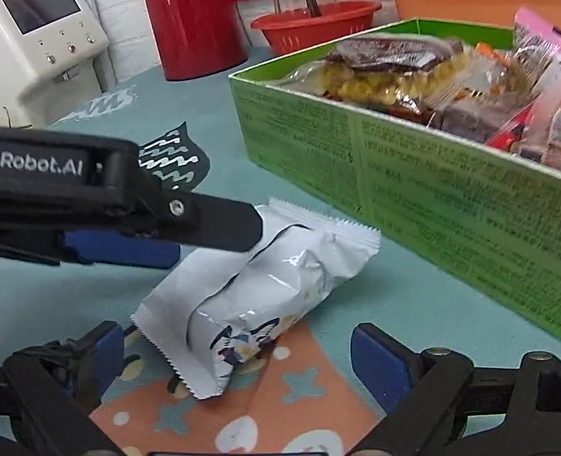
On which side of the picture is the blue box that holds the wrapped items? The box is green, on the right.
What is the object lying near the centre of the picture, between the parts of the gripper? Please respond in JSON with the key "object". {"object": "white packet"}
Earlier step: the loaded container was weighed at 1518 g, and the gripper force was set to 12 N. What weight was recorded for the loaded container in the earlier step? 1518 g
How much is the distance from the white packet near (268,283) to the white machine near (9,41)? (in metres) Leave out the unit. 0.685
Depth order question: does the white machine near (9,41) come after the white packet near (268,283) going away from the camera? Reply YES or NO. YES.
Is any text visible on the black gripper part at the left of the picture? Yes, text is visible on the black gripper part.
